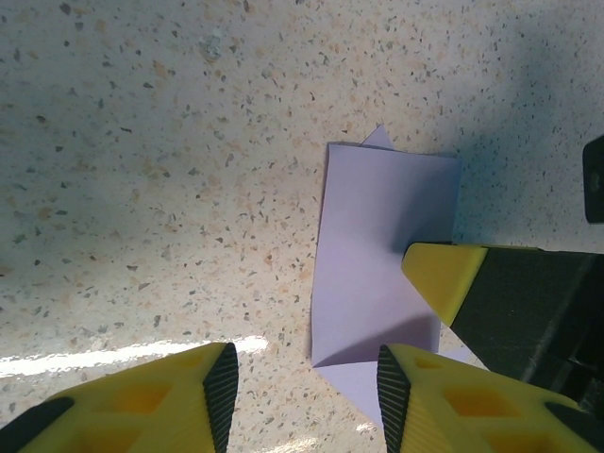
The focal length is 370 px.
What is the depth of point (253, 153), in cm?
13.6
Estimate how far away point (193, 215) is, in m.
0.129
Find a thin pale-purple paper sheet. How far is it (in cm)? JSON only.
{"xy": [389, 198], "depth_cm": 18.2}
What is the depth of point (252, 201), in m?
0.140
